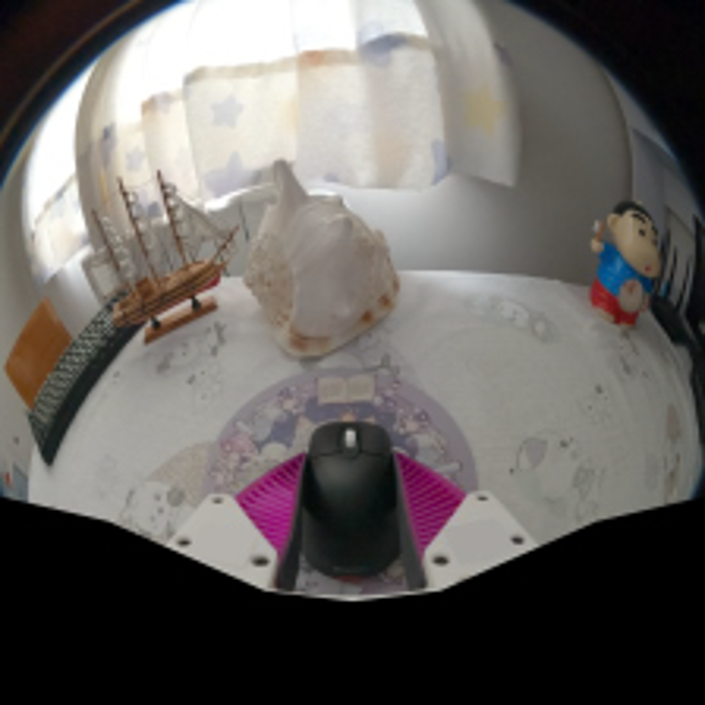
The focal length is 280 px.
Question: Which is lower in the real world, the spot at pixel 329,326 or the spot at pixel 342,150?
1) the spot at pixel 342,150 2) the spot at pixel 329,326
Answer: 2

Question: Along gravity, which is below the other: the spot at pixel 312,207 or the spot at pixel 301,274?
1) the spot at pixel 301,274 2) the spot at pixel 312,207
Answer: 1

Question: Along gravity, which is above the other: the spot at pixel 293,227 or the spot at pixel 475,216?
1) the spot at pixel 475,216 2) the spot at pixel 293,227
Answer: 2

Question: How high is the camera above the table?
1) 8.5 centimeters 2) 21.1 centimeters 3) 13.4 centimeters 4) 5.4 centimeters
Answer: 2

